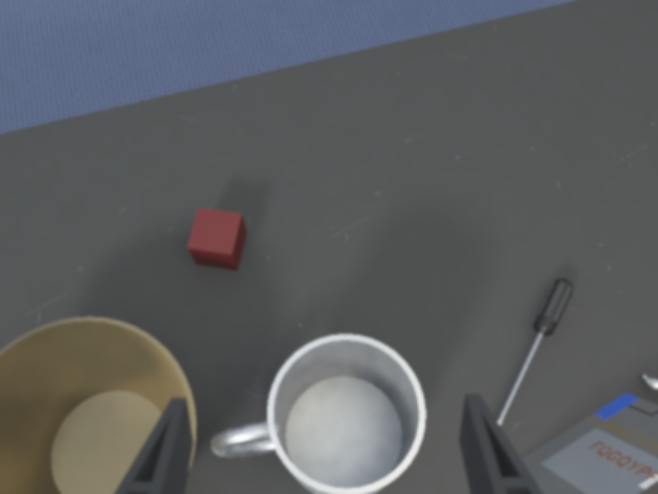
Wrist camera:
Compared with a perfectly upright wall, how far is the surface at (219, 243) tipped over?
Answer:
89°.
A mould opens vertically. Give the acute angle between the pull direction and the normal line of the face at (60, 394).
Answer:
63°.
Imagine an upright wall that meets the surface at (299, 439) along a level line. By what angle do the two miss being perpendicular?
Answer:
0°.
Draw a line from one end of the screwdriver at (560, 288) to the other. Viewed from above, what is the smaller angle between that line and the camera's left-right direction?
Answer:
60°.
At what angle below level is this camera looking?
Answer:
67°.
